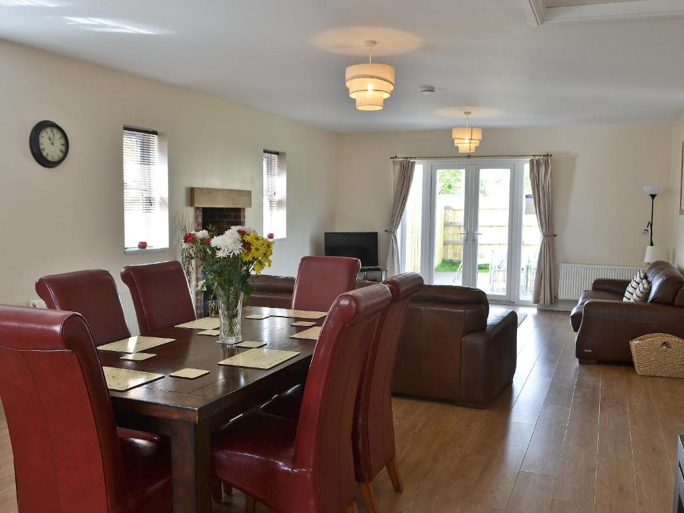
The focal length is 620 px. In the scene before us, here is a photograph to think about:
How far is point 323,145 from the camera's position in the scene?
963 centimetres

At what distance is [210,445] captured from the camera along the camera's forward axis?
7.30ft

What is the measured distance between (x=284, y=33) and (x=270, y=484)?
10.2 feet

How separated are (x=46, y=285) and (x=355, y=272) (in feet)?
6.00

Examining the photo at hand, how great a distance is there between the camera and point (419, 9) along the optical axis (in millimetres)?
3684

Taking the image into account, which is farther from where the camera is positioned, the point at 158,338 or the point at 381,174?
the point at 381,174

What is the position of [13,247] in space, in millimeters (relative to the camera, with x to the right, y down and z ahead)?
(-2442, -67, 4594)

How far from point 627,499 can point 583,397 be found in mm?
1763

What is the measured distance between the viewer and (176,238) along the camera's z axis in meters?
6.21

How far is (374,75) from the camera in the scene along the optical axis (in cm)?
442

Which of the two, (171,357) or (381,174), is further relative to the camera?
(381,174)

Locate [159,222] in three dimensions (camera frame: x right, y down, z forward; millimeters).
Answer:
(-1794, -339, 6098)

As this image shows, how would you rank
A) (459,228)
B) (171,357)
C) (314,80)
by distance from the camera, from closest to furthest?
(171,357)
(314,80)
(459,228)

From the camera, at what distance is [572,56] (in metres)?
4.77

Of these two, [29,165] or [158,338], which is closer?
[158,338]

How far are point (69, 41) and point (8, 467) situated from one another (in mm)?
2978

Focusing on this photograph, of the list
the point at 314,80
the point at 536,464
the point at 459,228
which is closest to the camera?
the point at 536,464

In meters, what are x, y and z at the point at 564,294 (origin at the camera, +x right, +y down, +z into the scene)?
(3.19, 0.54, 8.86)

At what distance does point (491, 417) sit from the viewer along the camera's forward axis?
166 inches

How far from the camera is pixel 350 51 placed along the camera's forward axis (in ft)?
15.5

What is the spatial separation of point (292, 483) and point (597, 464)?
2.06 metres

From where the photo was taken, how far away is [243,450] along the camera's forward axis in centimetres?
234

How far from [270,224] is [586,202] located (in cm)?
446
